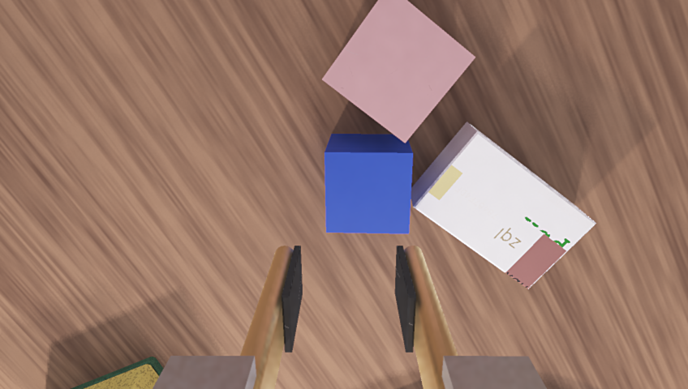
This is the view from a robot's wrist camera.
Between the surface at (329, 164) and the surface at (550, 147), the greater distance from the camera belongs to the surface at (550, 147).
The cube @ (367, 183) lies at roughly 201 millimeters from the camera.
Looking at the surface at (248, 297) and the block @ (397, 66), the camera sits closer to the block @ (397, 66).
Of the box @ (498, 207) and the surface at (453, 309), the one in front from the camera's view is the box @ (498, 207).
